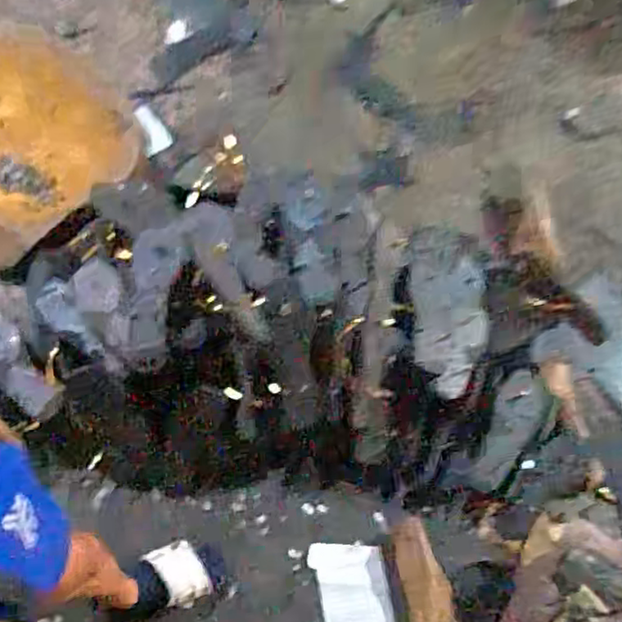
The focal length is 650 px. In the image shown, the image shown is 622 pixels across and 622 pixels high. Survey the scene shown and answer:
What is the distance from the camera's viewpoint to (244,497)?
3.906ft

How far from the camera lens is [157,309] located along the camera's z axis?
1.149 metres

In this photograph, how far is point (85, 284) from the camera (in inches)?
47.12

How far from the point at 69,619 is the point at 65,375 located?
0.448 metres

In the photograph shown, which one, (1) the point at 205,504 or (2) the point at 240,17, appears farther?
(2) the point at 240,17

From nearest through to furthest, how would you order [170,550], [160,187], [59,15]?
[170,550]
[160,187]
[59,15]

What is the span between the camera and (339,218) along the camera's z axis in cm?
123.8

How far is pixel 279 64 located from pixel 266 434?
0.860m

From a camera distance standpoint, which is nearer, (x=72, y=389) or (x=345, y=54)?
(x=72, y=389)

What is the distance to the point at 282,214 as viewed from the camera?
1258mm

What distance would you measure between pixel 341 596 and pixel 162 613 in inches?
13.31

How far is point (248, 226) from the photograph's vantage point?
124.6 centimetres

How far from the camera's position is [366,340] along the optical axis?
116.5 cm

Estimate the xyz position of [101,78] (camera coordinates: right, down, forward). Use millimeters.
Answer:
(-478, -496, 1554)

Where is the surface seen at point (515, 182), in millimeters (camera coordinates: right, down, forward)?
(428, -253, 1526)

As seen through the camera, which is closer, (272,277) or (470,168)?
(272,277)

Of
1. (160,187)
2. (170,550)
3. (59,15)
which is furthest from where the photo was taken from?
(59,15)

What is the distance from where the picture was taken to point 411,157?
1555mm

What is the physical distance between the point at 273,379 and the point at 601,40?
1.137m

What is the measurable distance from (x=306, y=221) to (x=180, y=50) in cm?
61.4

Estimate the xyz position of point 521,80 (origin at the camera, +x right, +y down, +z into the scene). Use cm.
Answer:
(46.2, -48.9, 165.4)

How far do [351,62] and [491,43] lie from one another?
32.0 centimetres

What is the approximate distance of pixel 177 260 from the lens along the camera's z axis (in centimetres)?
115.1
